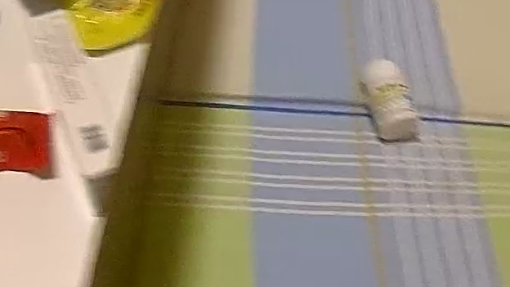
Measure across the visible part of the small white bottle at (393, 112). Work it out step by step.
Actual size ≈ 5.6 cm
Endpoints: (374, 60), (404, 141)
Size in the image = sqrt((404 - 374)^2 + (141 - 60)^2) = 86 px
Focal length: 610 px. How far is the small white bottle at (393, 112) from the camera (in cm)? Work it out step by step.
Distance from the camera = focal length * actual size / size in the image = 610 * 5.6 / 86 = 39.7 cm
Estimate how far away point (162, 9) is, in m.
0.256
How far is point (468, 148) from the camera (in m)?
0.391
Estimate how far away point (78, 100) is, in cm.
30.5
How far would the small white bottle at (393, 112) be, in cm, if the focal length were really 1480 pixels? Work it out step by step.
Distance from the camera = focal length * actual size / size in the image = 1480 * 5.6 / 86 = 96.4 cm
